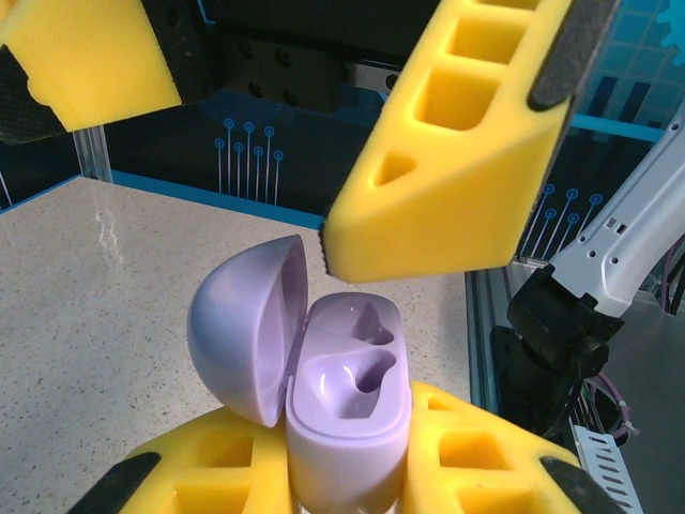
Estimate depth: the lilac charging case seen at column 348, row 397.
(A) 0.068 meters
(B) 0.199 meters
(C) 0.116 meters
A
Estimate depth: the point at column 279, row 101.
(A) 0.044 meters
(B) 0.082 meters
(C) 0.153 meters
C
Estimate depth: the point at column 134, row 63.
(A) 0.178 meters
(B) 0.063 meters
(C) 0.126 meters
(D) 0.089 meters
C
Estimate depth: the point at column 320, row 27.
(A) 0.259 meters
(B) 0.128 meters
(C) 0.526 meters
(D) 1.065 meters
B
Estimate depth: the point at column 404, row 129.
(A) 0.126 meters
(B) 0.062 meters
B
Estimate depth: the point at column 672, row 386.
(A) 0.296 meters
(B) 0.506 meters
B
